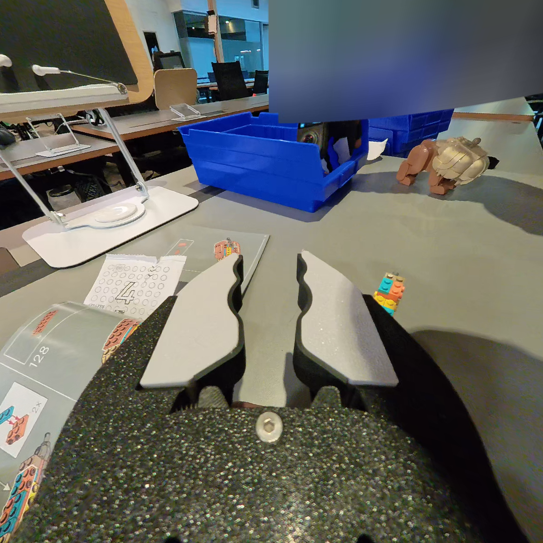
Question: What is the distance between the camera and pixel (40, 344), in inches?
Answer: It's about 6.1 in away.

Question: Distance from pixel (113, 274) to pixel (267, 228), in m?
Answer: About 0.198 m, straight-line.

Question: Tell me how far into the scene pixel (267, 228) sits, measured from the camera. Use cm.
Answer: Roughly 33.5 cm from the viewpoint.

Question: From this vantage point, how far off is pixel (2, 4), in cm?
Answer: About 25.5 cm from the camera.

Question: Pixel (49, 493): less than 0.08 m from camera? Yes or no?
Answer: yes

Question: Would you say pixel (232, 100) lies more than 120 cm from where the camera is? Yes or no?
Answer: yes

